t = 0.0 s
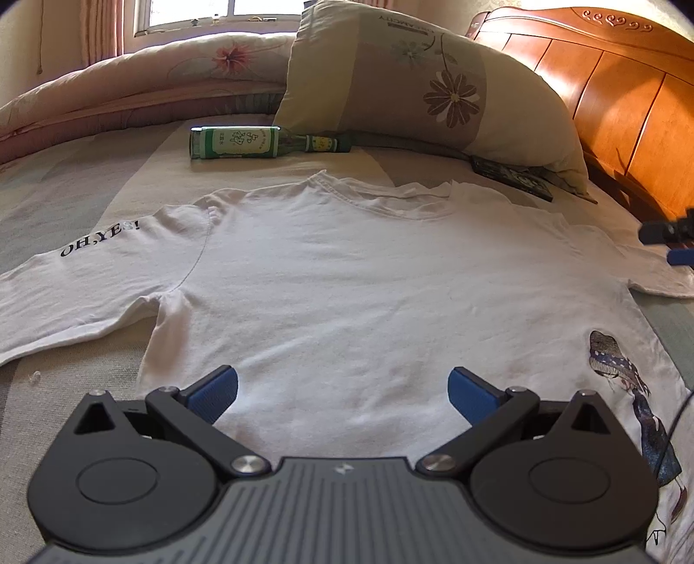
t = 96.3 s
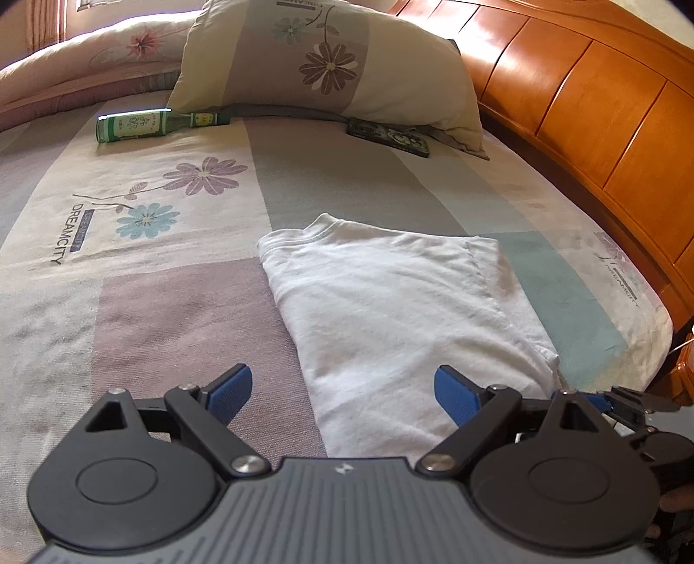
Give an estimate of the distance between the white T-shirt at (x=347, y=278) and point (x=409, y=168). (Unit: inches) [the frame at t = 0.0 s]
The white T-shirt at (x=347, y=278) and point (x=409, y=168) are 11.2 in apart.
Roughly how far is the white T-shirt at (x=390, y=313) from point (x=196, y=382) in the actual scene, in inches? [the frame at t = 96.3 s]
Straight-line distance, the white T-shirt at (x=390, y=313) to point (x=196, y=382): 6.0 in.
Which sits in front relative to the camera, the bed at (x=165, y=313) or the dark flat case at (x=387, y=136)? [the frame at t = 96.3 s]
Of the two, the bed at (x=165, y=313) and the dark flat case at (x=387, y=136), the one nearest the camera is the bed.
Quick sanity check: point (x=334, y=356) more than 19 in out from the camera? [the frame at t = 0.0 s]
No.
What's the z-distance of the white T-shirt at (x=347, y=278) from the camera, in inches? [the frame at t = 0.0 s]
The estimated depth of the white T-shirt at (x=347, y=278) from the camera is 9.6 in.
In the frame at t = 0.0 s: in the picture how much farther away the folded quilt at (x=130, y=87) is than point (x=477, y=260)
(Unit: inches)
Relative to the camera, the folded quilt at (x=130, y=87) is deeper than point (x=477, y=260) by 8.7 in.
